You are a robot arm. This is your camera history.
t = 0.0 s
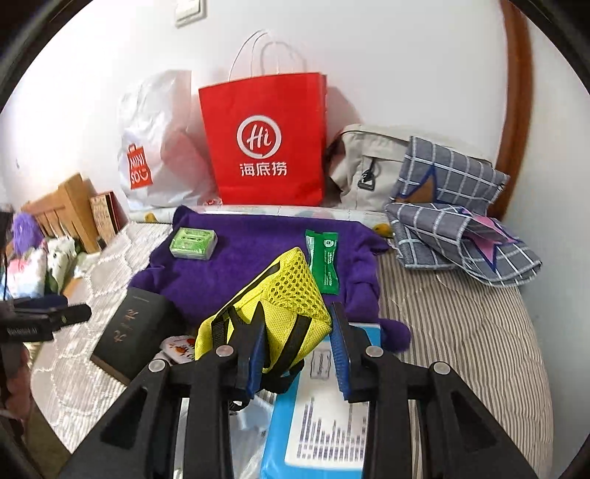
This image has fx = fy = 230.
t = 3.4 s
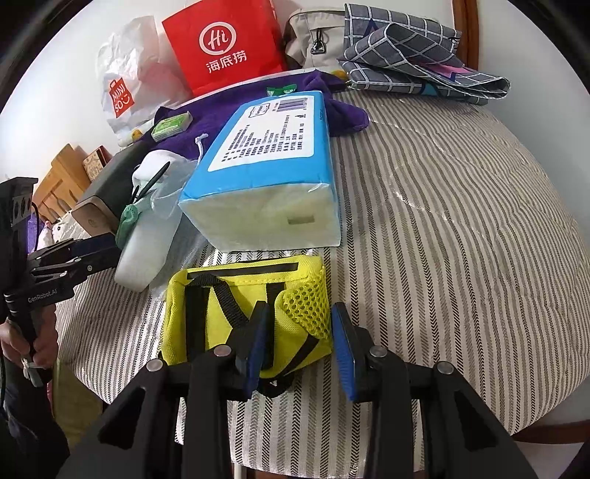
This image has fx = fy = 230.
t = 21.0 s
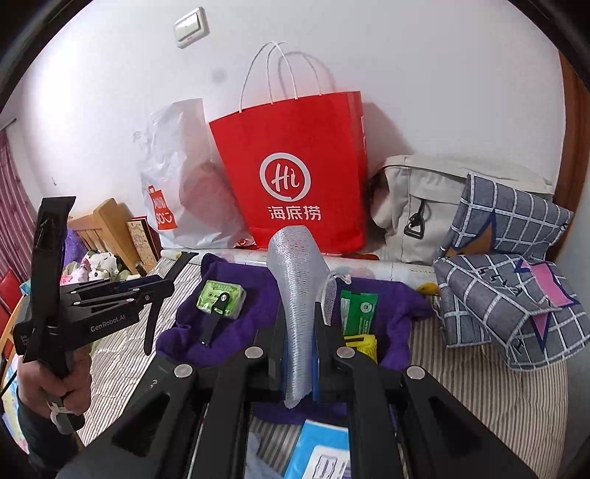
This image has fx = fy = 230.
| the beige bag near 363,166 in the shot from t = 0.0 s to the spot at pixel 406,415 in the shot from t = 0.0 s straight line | 41.8 cm |
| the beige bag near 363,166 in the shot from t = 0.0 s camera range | 39.8 cm |
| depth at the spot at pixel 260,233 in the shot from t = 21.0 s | 44.7 cm |
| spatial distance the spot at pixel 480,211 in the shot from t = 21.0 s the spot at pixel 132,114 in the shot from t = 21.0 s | 84.2 cm |
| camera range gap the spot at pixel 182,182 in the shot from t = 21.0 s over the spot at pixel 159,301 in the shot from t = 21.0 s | 16.1 cm |
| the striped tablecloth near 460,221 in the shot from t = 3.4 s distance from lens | 14.3 cm |
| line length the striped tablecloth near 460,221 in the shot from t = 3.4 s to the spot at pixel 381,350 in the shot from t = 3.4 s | 12.9 cm |
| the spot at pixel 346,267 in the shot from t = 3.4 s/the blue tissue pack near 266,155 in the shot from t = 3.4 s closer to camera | the blue tissue pack near 266,155 in the shot from t = 3.4 s |
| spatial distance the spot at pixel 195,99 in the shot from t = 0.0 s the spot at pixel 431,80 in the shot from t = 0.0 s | 53.9 cm |
